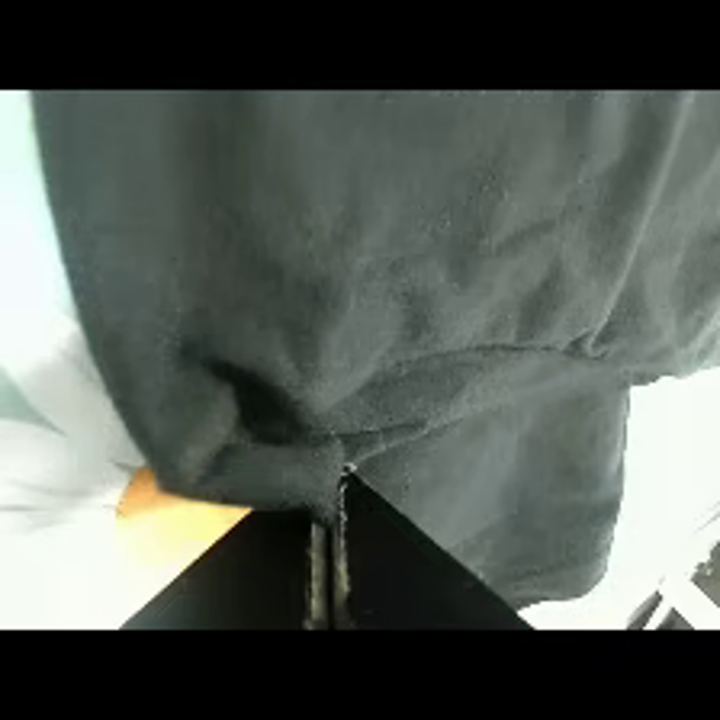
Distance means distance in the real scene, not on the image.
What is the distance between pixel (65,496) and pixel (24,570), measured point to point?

Approx. 1.7 centimetres.

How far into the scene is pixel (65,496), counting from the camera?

Approx. 13.1 centimetres.

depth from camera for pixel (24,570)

Approx. 13.5 centimetres.

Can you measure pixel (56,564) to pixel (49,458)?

Approx. 2.5 centimetres.

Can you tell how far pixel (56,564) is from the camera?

Approx. 13.9 centimetres.

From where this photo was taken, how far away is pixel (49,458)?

Approx. 12.4 centimetres.

